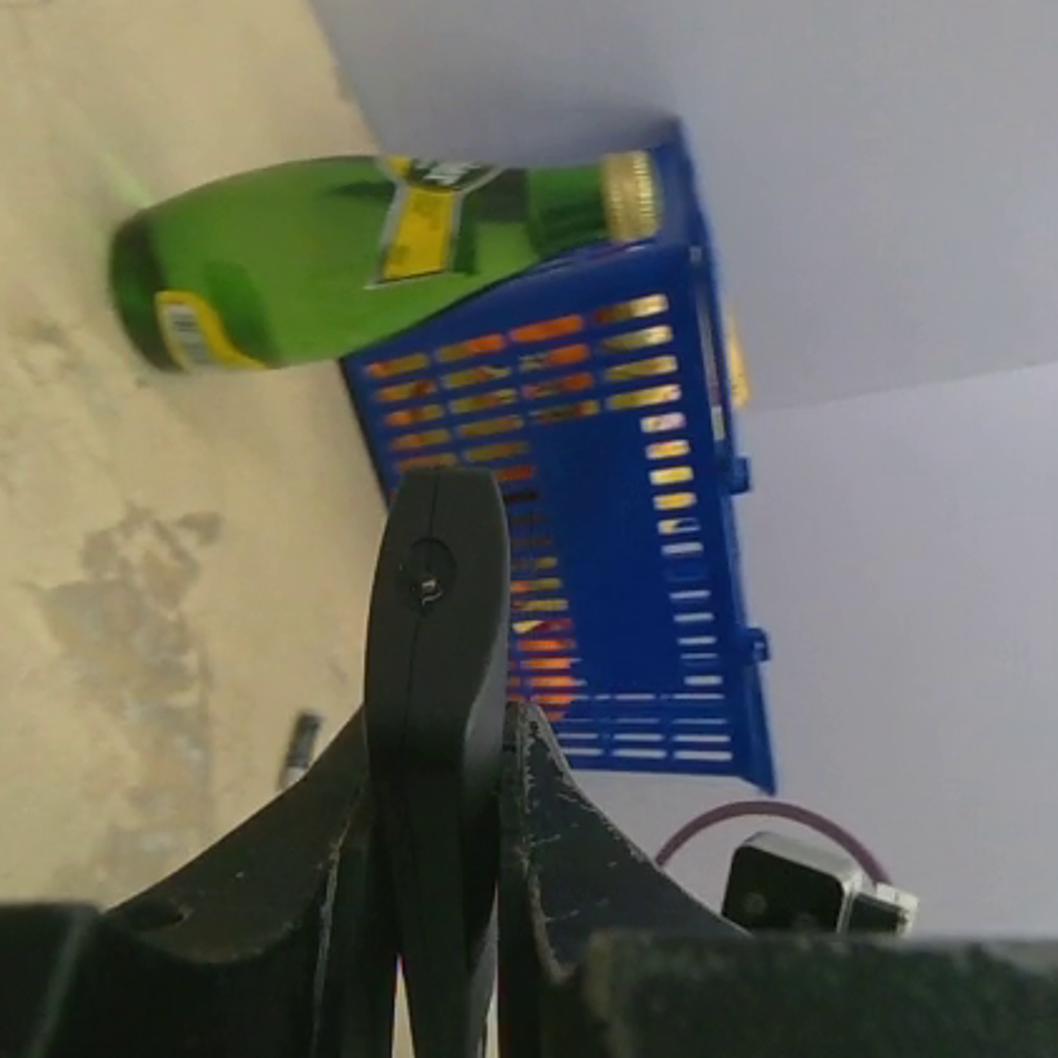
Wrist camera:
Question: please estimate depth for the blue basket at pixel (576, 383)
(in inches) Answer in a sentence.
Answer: In this image, the depth of the blue basket at pixel (576, 383) is roughly 20.5 inches.

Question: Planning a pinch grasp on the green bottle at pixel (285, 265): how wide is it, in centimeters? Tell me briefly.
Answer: The green bottle at pixel (285, 265) is roughly 5.6 centimeters across.

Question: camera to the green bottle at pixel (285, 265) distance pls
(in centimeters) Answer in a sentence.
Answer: In this image, the depth of the green bottle at pixel (285, 265) is roughly 32.0 centimeters.

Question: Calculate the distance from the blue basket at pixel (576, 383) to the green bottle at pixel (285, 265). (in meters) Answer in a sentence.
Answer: Measured point to point, the blue basket at pixel (576, 383) and the green bottle at pixel (285, 265) are 0.229 meters apart.

